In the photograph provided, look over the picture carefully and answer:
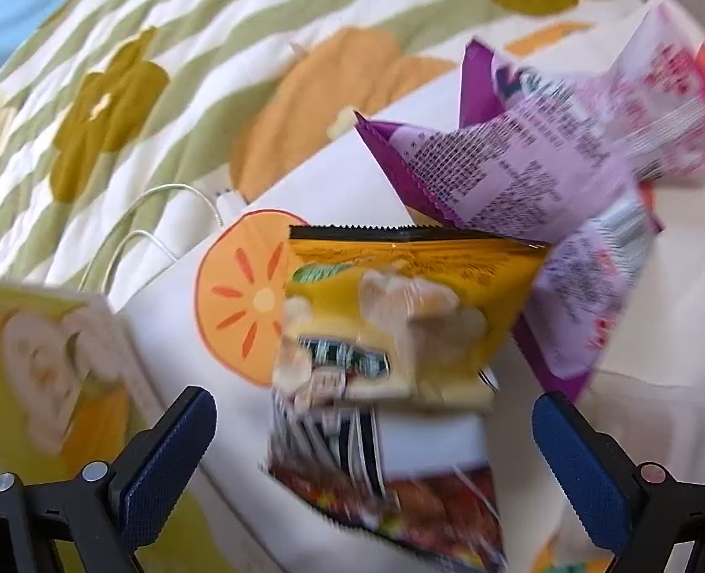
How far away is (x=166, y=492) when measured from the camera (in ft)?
0.241

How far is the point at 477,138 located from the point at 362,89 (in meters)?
0.357

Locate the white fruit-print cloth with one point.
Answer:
(686, 302)

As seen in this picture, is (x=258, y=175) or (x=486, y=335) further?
(x=258, y=175)

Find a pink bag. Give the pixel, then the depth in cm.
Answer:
(679, 110), 11.1 cm

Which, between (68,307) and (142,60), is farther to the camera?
(142,60)

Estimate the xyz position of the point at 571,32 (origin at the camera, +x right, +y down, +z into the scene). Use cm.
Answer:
(16.3, -19.6, 20.5)

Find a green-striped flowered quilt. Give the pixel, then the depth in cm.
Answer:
[190, 60], 46.8 cm

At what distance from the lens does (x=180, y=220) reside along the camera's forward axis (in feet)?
1.354

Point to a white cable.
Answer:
[140, 232]

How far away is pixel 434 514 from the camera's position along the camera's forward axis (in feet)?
0.334

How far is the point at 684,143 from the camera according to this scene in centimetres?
11.2

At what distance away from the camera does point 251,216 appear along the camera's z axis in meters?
0.208

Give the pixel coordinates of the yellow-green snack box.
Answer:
(36, 376)

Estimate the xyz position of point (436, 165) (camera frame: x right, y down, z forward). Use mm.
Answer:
(29, -43, 127)

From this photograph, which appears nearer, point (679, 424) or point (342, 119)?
point (679, 424)

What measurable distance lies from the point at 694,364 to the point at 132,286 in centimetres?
54.4

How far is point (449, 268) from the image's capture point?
113mm

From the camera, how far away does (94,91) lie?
19.57 inches

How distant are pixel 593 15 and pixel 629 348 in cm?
53.8

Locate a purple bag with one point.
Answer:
(531, 172)

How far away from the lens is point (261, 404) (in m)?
0.186

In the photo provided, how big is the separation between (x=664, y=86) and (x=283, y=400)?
0.223m
